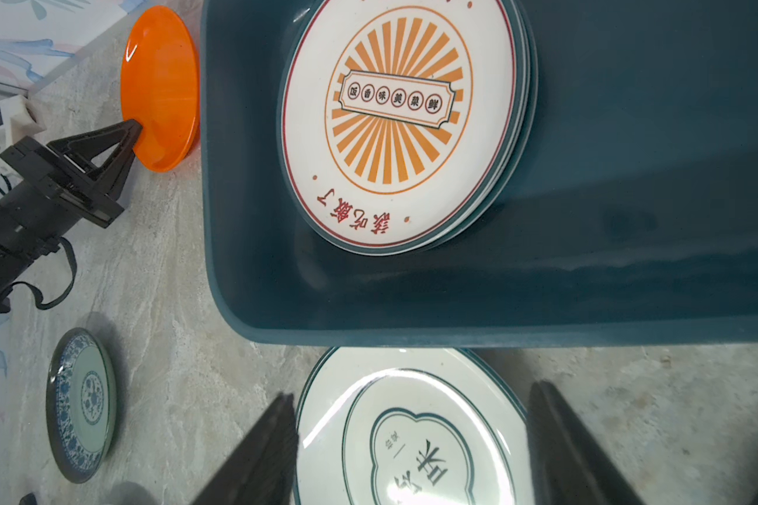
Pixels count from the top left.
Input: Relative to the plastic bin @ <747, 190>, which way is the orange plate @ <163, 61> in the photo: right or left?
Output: Left
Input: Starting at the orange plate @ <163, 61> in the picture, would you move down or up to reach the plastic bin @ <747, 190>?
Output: Down
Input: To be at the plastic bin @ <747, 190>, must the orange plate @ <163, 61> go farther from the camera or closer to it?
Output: Closer
